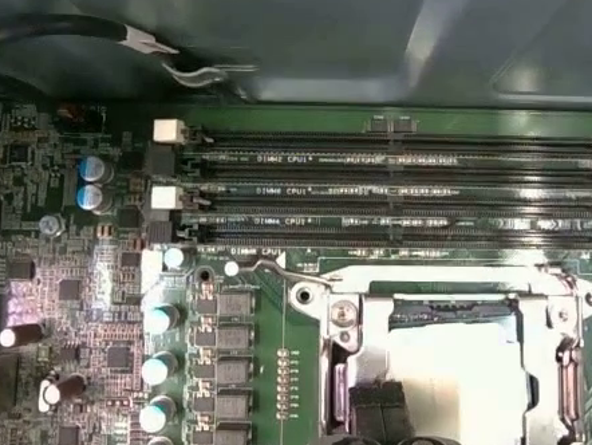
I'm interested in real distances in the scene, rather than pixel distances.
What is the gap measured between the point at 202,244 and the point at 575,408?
12.7 centimetres

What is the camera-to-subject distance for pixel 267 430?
6.74 inches

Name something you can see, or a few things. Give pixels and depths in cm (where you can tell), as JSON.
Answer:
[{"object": "black cable", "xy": [54, 28]}, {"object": "thin wire lever", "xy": [288, 274]}, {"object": "cpu", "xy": [469, 390], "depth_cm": 16.0}]

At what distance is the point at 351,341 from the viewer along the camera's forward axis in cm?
16.6

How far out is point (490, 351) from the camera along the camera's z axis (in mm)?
161

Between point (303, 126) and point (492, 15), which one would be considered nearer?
point (492, 15)

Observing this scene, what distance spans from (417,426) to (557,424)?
4.4 cm

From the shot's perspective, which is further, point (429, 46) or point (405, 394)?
point (405, 394)

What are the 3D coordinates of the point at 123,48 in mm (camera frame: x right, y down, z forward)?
(-44, -45, 139)

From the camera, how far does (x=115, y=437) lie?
0.570ft

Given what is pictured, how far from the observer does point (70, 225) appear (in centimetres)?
17.9

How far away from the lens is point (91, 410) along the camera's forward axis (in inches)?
6.88

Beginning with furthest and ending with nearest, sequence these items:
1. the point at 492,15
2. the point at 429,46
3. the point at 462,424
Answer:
the point at 462,424
the point at 429,46
the point at 492,15

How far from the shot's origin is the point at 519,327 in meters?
0.16

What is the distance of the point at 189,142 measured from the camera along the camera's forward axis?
165mm

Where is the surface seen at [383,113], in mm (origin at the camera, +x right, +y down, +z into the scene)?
(29, -36, 173)

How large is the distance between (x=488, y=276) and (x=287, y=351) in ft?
0.23

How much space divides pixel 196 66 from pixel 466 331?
4.47 inches
